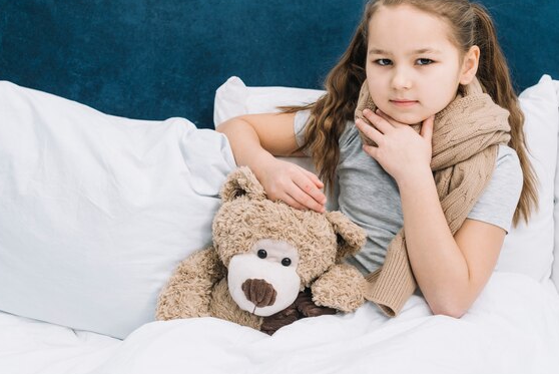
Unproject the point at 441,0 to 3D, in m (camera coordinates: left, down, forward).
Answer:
(-0.26, -0.30, 1.02)

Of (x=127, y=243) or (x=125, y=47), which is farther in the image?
(x=125, y=47)

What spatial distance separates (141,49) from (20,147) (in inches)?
14.0

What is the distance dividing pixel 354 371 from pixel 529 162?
22.6 inches

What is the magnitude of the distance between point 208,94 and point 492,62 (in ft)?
1.81

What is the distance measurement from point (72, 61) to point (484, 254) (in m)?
0.85

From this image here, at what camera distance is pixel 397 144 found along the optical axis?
1035 mm

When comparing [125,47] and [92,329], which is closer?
[92,329]

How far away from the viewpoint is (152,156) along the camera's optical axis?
109 cm

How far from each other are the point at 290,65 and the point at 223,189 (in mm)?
407

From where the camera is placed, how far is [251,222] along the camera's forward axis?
3.05 feet

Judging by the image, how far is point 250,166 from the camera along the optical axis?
108 cm

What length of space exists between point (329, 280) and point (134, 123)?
47 centimetres

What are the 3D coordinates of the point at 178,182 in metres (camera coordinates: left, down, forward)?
(0.17, -0.01, 1.06)

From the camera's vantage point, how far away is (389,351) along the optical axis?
83cm

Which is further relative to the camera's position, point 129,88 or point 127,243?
point 129,88

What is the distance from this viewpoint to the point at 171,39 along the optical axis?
1.27 metres

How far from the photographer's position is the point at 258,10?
1276 mm

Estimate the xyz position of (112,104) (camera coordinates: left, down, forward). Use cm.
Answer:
(34, -17, 129)

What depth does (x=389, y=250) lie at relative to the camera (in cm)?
102

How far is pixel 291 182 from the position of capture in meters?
0.98
